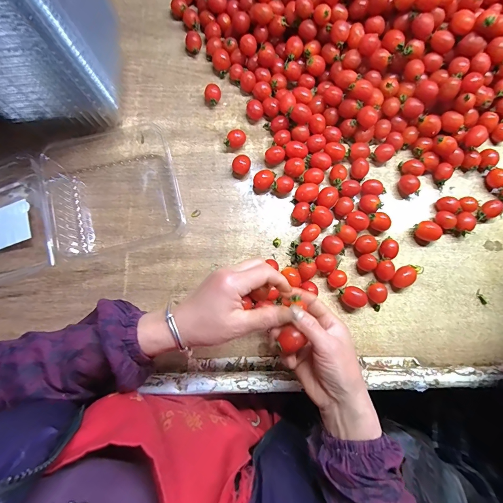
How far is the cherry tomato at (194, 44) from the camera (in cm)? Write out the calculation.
Edge pixels: (193, 30), (193, 55)
True size ~ 4.3 cm
Size in the image = 55 - 30 = 25 px
Focal length ~ 290 px
Depth = focal length * true size / size in the image = 290 * 4.3 / 25 = 49.9 cm
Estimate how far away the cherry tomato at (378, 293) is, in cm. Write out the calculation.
Edge pixels: (378, 281), (378, 304)
True size ~ 3.3 cm
Size in the image = 304 - 281 = 23 px
Depth = focal length * true size / size in the image = 290 * 3.3 / 23 = 41.6 cm
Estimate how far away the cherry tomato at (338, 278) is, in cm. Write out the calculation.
Edge pixels: (326, 279), (347, 279)
True size ~ 3.0 cm
Size in the image = 347 - 326 = 21 px
Depth = focal length * true size / size in the image = 290 * 3.0 / 21 = 41.4 cm
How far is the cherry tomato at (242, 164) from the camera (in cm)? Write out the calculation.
Edge pixels: (240, 154), (240, 178)
True size ~ 3.7 cm
Size in the image = 178 - 154 = 24 px
Depth = focal length * true size / size in the image = 290 * 3.7 / 24 = 44.7 cm
